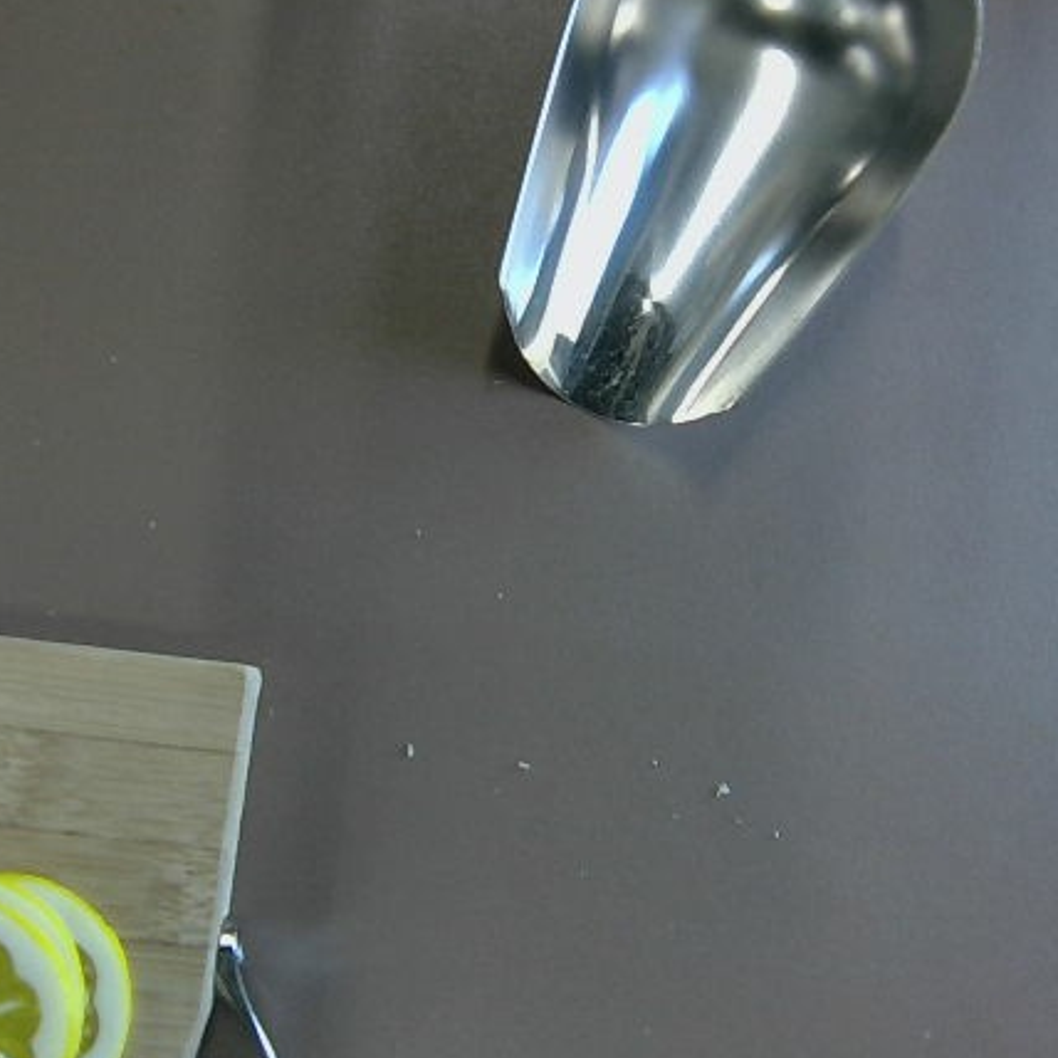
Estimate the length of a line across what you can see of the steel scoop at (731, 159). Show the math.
Physical size ≈ 9.5 cm
Edge pixels: (541, 105), (896, 206)
Apparent size = √((896 − 541)² + (206 − 105)²) = 369 px
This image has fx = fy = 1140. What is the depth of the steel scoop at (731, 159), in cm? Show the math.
Depth = focal length × physical size ÷ apparent size = 1140 × 9.5 ÷ 369 = 29.3 cm
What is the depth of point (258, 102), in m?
0.31
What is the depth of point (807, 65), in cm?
29.8
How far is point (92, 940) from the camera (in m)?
0.26
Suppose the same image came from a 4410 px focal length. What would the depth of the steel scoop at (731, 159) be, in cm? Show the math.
Depth = focal length × physical size ÷ apparent size = 4410 × 9.5 ÷ 369 = 113.5 cm
